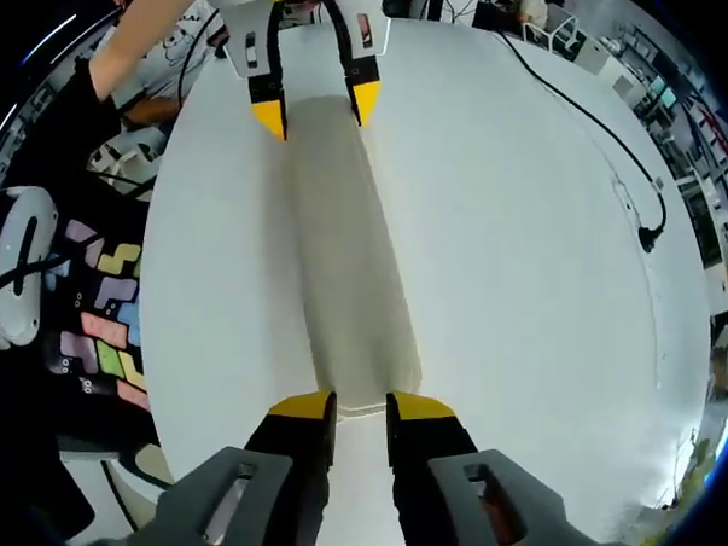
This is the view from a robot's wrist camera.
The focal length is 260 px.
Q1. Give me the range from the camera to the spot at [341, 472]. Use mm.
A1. Around 135 mm.

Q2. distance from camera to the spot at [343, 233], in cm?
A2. It's roughly 14 cm from the lens.

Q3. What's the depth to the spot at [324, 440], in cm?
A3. Its depth is about 7 cm.

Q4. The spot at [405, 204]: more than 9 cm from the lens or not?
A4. yes

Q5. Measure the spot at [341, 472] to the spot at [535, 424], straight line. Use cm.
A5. Around 15 cm, point to point.

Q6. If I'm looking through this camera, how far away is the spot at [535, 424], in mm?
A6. Roughly 140 mm.

